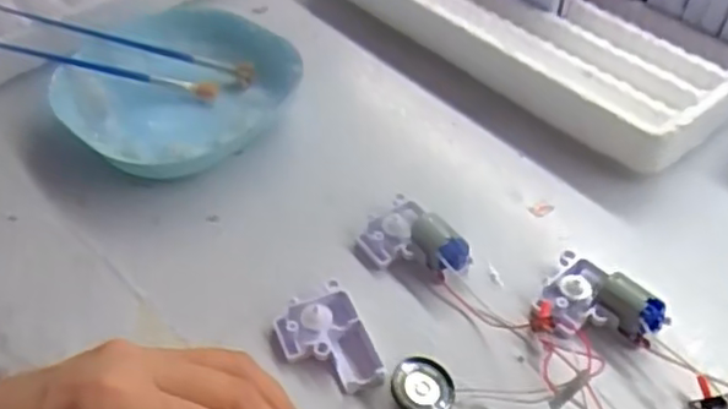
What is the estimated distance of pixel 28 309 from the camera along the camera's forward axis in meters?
0.350

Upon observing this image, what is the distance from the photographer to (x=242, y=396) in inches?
10.92

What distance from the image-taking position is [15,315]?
348 millimetres

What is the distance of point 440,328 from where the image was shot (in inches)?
13.67

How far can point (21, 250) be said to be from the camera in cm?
37.6

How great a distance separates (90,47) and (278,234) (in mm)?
176

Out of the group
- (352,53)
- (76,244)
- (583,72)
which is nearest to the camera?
(76,244)

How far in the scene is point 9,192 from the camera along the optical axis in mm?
397

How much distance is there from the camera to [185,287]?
35.7 cm

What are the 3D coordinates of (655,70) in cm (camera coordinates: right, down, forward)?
(16.7, -7.7, 44.3)

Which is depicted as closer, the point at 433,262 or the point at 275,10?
the point at 433,262

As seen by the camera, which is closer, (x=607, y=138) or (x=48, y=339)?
(x=48, y=339)

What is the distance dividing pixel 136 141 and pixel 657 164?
0.925ft

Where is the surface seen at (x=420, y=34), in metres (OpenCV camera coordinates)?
(0.036, -0.107, 0.477)

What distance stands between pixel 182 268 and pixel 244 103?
0.124 m

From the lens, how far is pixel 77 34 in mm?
449

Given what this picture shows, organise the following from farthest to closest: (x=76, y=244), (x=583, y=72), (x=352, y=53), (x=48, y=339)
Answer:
(x=352, y=53) → (x=583, y=72) → (x=76, y=244) → (x=48, y=339)

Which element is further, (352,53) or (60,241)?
(352,53)

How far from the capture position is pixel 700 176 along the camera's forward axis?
407 millimetres

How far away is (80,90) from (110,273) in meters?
0.132

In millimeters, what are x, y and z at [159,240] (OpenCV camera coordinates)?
(-103, 18, 382)

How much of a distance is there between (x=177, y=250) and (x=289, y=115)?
0.105 meters

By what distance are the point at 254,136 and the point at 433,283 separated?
0.132m
